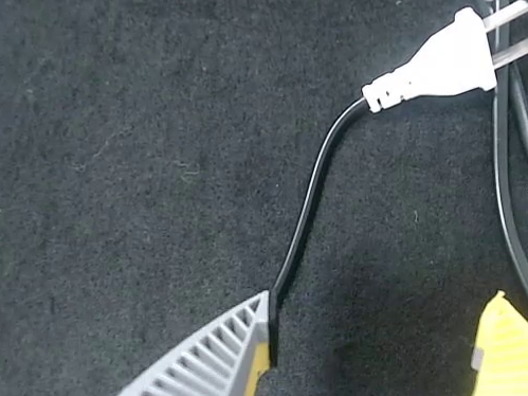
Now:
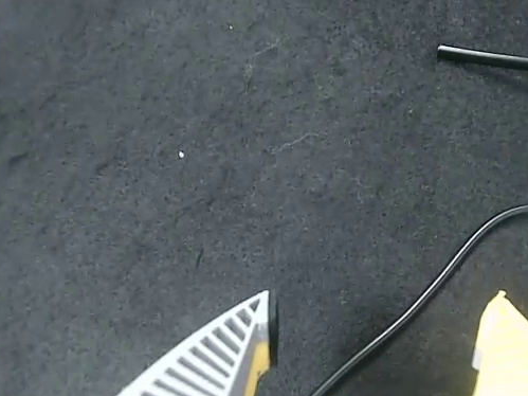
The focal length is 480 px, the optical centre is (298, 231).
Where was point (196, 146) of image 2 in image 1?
[8, 195]
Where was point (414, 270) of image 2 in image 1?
[267, 228]
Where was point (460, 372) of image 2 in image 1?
[348, 310]
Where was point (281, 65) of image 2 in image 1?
[60, 76]
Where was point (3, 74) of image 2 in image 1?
out of view
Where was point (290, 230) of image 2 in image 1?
[131, 240]
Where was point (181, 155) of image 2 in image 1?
out of view
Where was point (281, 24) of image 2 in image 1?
[45, 35]
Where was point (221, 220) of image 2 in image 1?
[60, 259]
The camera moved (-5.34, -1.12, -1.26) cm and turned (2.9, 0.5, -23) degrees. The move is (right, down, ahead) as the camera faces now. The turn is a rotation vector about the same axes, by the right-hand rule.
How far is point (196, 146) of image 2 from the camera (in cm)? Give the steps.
Match in image 1: (8, 195)
Lens distortion: small
Corrected for the turn = (8, 195) rotated by (-2.9, -0.5, 23) degrees = (37, 108)
Shift in x = 37 - 196 = -159 px
Pixels from centre = 37 - 298 = -261 px
Depth = (focal length * move right - pixels from centre * move ahead) / shift = (480 * (-5.34) - (-261) * (-1.26)) / (-159) = (-2563.2 - 328.86) / (-159) = -2892.06 / (-159) = 18.2 cm
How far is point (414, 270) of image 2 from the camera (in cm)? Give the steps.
Match in image 1: (267, 228)
Lens distortion: small
Corrected for the turn = (267, 228) rotated by (-2.9, -0.5, 23) degrees = (262, 239)
Shift in x = 262 - 414 = -152 px
Pixels from centre = 262 - 298 = -36 px
Depth = (focal length * move right - pixels from centre * move ahead) / shift = (480 * (-5.34) - (-36) * (-1.26)) / (-152) = (-2563.2 - 45.36) / (-152) = -2608.56 / (-152) = 17.2 cm
